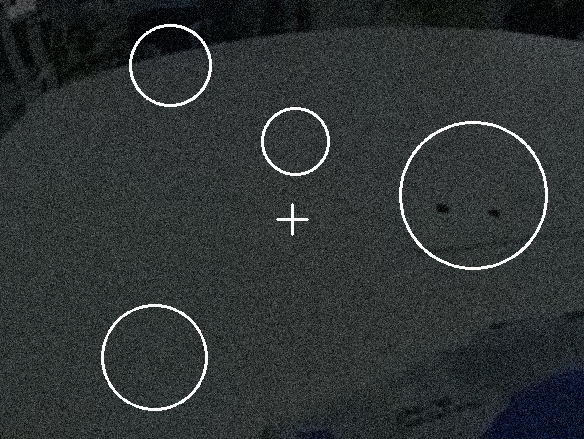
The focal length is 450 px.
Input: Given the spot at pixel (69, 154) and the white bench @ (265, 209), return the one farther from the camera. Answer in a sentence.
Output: Of the spot at pixel (69, 154) and the white bench @ (265, 209), the more distant from the viewpoint is the spot at pixel (69, 154).
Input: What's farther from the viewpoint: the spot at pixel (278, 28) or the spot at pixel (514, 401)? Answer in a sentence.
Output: Depth comparison of the spot at pixel (278, 28) and the spot at pixel (514, 401): the farther is the spot at pixel (278, 28).
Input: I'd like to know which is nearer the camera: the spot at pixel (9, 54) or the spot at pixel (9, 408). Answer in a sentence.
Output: Between the spot at pixel (9, 54) and the spot at pixel (9, 408), the one that comes first in depth is the spot at pixel (9, 408).
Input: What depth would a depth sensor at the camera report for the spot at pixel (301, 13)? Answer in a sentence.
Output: The distance between the lens and the spot at pixel (301, 13) is 2.605 meters.
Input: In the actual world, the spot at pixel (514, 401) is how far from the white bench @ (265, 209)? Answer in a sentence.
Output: The straight-line distance between the spot at pixel (514, 401) and the white bench @ (265, 209) is 0.201 meters.
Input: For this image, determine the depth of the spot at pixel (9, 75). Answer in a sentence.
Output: The depth of the spot at pixel (9, 75) is 1.336 meters.
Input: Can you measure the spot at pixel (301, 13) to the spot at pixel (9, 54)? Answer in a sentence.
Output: A string stretched from the spot at pixel (301, 13) to the spot at pixel (9, 54) would measure 1.793 meters.
